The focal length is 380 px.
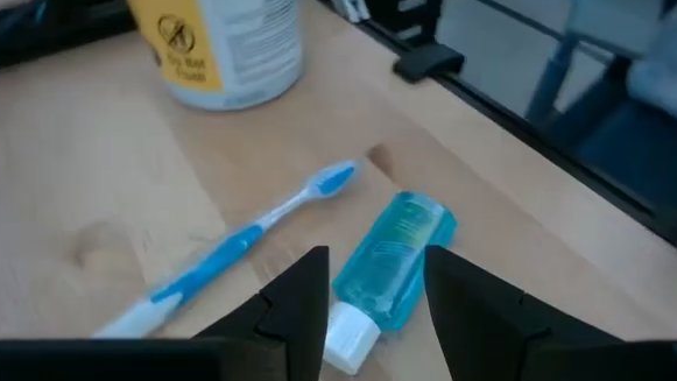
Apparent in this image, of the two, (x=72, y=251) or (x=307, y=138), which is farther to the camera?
(x=307, y=138)

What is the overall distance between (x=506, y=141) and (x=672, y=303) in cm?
12.1

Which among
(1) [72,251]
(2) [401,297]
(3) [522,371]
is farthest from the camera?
(1) [72,251]

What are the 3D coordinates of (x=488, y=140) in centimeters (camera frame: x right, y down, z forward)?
(9.9, -3.3, 24.7)

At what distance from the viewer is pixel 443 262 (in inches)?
3.65

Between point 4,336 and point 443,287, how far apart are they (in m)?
0.200

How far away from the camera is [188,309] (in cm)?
17.7

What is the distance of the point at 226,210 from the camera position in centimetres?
21.4

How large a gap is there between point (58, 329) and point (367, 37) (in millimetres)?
298

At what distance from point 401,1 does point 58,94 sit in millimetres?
403

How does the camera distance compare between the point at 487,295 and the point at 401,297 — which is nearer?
the point at 487,295

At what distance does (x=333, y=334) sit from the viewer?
0.478ft

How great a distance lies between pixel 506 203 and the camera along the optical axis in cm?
21.4

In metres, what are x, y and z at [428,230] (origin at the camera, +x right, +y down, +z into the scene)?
(0.042, 0.019, 0.176)

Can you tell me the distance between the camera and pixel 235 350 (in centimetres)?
3.9

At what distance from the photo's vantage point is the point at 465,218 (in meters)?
0.208

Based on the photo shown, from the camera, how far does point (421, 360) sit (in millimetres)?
162

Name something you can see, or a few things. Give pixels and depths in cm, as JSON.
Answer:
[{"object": "blue tube", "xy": [392, 259], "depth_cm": 16.7}, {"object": "whitish translucent plastic cup", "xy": [214, 37], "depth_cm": 22.5}]
